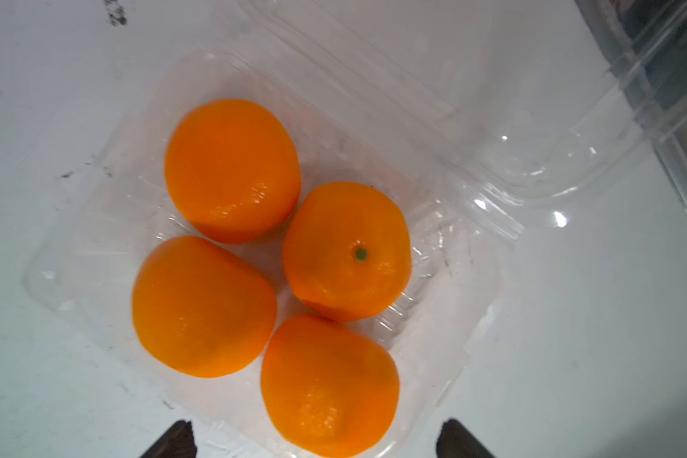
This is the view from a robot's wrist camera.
Operator: To slide the orange at pixel column 232, row 168 toward the centre of the photo, which side of it should I push, left or right?
Robot: left
Operator: To push the orange at pixel column 232, row 168 away from the gripper, which side of it should your hand go on, right or left, as seen from the camera?
Robot: right
